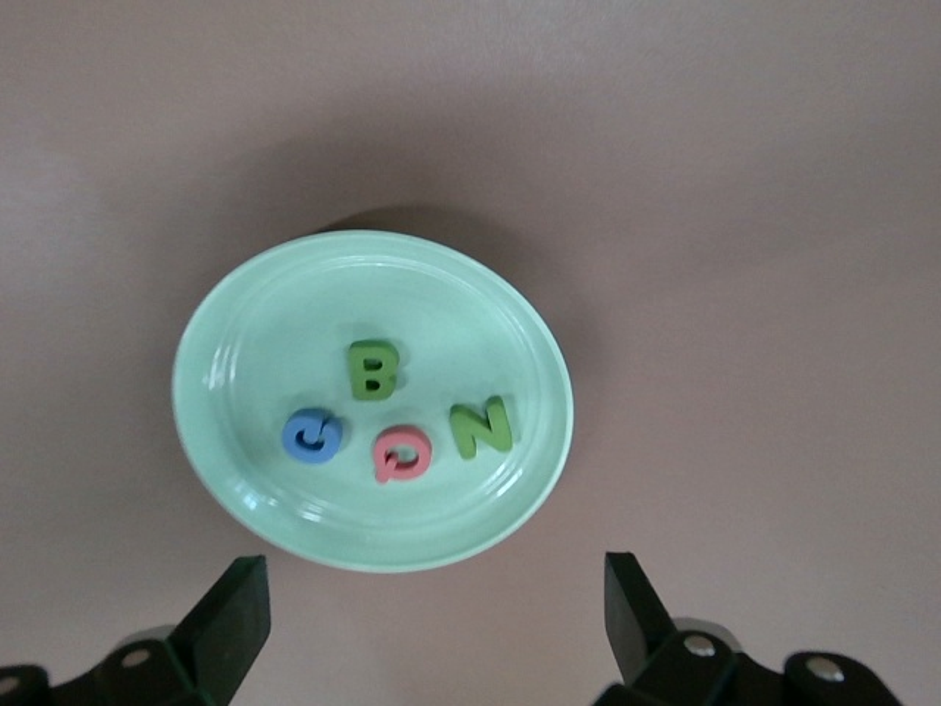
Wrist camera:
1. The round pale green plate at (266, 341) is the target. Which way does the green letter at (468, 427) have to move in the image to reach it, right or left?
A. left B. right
A. left
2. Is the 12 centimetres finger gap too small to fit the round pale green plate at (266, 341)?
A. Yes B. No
A. Yes
